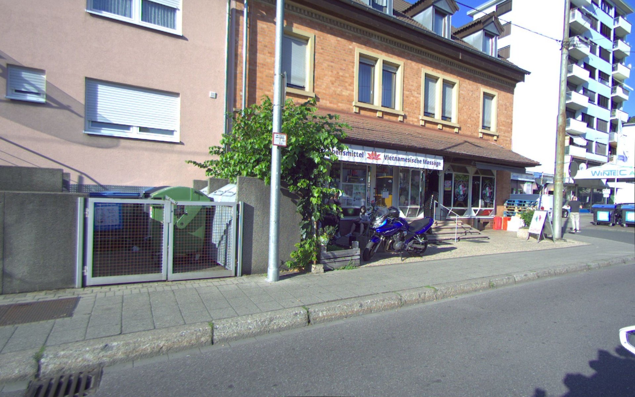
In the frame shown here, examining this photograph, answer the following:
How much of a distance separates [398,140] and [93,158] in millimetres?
8723

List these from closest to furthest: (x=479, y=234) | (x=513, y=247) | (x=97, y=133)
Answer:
(x=97, y=133)
(x=513, y=247)
(x=479, y=234)

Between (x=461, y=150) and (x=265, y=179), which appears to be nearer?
(x=265, y=179)

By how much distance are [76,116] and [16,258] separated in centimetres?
482

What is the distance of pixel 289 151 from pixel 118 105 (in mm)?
5522

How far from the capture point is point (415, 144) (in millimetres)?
11191

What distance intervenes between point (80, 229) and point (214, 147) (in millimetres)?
5152

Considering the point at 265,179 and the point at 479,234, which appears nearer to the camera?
the point at 265,179

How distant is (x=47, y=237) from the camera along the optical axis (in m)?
4.34

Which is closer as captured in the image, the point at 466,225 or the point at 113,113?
the point at 113,113

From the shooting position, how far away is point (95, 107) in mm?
8044

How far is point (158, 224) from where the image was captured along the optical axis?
16.3 feet

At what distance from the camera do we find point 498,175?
652 inches

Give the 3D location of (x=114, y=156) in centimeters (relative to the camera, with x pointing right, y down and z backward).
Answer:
(-515, -106, -818)

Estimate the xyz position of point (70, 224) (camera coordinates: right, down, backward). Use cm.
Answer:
(-341, 31, -446)

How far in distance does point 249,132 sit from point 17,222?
14.9ft

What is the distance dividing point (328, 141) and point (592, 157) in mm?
44993

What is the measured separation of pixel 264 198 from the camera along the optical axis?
573cm

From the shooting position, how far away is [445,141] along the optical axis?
1290 cm

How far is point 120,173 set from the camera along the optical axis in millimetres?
8240

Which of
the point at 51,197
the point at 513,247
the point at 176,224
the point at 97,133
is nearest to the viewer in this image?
the point at 51,197

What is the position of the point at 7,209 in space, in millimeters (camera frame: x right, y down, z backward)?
(-3962, 107, -4123)

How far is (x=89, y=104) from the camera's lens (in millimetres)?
7952
